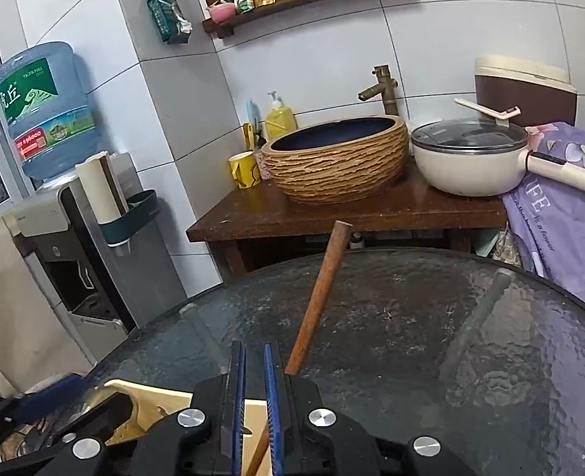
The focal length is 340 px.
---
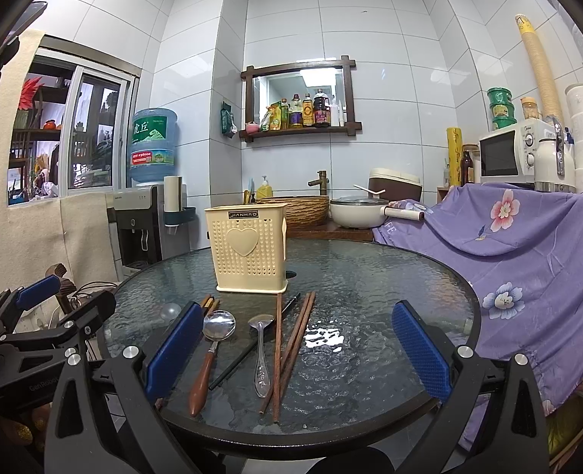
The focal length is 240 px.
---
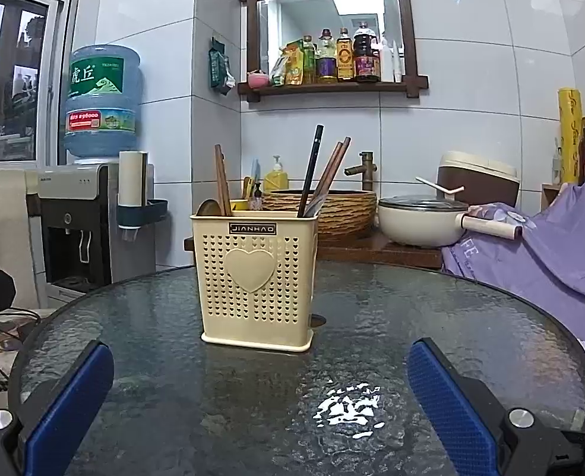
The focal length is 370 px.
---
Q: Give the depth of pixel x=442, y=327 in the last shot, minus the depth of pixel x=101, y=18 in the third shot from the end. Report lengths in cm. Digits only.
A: -22.5
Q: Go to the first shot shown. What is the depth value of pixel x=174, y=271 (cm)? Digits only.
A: 108.9
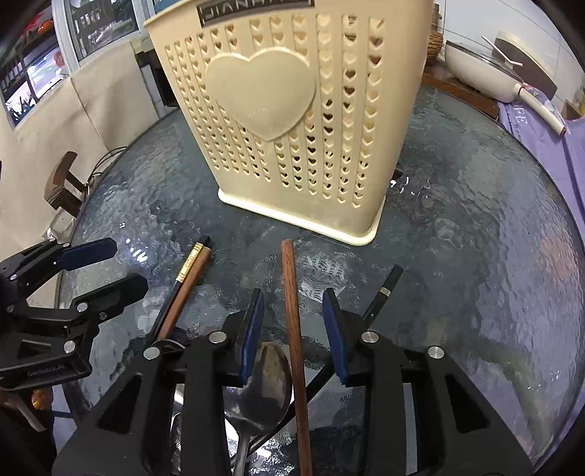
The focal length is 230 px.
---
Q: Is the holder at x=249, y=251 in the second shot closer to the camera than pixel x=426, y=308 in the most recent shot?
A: No
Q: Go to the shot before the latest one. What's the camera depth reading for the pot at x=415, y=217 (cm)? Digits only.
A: 96.7
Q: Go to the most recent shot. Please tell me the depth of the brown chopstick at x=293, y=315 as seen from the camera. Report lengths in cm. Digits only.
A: 12.5
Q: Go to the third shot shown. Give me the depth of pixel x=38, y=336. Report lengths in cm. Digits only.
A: 39.0
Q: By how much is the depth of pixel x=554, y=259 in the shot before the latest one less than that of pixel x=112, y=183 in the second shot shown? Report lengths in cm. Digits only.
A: 25.8
